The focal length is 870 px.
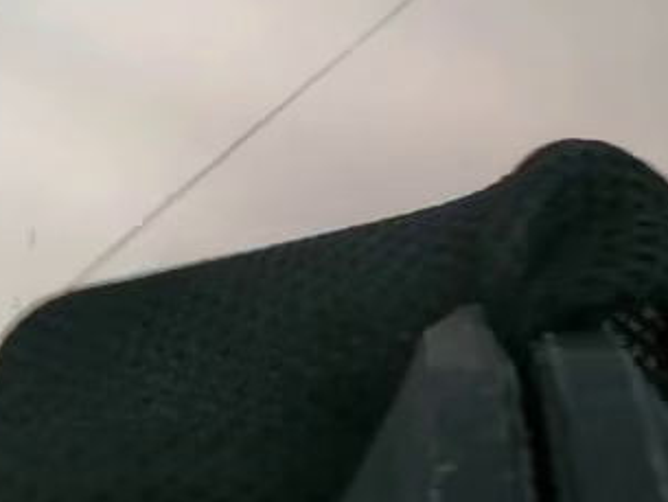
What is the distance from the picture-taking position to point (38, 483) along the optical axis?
12.0 centimetres

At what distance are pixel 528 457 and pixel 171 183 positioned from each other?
161 millimetres

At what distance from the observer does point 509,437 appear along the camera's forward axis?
2.63 inches

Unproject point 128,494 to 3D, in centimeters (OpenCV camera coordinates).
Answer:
(-2.6, 3.2, 11.4)

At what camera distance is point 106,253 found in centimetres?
20.3

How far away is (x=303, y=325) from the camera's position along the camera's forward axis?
0.12 meters

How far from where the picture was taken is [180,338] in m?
0.13

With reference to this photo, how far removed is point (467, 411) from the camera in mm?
69

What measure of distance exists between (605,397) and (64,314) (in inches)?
3.97

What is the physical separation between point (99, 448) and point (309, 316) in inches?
1.34

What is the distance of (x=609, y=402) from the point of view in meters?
0.07

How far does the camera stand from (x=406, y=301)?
11.1 centimetres

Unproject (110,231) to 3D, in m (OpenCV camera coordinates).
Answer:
(-0.051, -0.004, 0.208)

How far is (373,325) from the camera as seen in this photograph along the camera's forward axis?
0.11m

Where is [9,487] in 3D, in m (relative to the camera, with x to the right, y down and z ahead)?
(-0.044, 0.033, 0.123)
